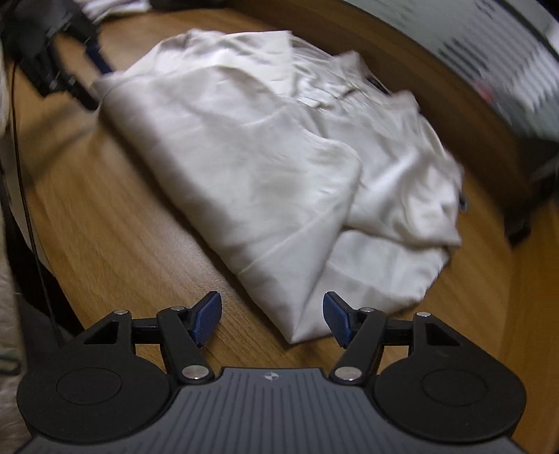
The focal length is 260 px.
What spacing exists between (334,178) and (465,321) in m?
0.22

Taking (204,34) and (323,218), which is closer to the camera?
(323,218)

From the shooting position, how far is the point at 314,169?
0.25 meters

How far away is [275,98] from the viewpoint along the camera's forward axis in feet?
0.92

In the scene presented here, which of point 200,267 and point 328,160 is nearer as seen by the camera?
point 200,267

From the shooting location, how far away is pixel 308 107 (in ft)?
0.95

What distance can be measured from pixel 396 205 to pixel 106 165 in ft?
0.92

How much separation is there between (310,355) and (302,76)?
15.19 inches

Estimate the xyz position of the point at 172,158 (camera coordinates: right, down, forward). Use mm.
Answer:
(-80, -61, 195)

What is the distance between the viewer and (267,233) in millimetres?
186

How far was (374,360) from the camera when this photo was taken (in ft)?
0.20

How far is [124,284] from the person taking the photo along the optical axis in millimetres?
159

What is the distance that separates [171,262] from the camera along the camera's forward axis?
0.581ft

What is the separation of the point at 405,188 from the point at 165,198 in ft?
0.82

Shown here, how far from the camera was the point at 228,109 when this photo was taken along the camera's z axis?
0.814 feet

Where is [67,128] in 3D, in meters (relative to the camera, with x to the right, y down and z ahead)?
(-0.227, -0.118, 0.206)

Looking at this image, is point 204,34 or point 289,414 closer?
point 289,414

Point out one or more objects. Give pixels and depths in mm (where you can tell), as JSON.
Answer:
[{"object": "shirt", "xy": [265, 182], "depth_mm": 220}, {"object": "black cable", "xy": [27, 212]}]
